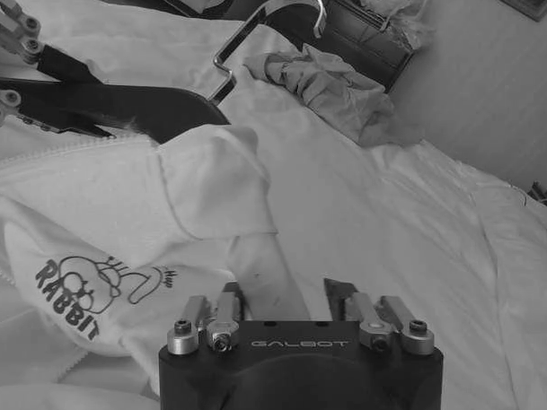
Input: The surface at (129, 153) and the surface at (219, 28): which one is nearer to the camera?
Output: the surface at (129, 153)
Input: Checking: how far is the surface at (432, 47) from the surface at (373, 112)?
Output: around 2372 mm
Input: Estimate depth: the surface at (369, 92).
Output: around 1029 mm
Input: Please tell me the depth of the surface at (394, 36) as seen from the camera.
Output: around 2544 mm
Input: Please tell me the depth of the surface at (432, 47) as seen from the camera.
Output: around 2915 mm
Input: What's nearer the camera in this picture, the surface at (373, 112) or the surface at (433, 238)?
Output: the surface at (433, 238)
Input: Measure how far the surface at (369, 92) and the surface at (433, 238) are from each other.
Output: around 545 mm
